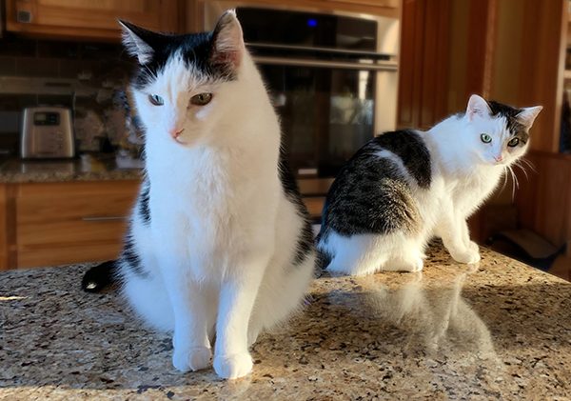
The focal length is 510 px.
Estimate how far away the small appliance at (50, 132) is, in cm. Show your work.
Opposite edges: (20, 132), (73, 132)
True size ≈ 24.1 cm
Apparent size = 73 - 20 = 53 px
Depth = focal length · true size / apparent size = 510 · 24.1 / 53 = 231.9 cm
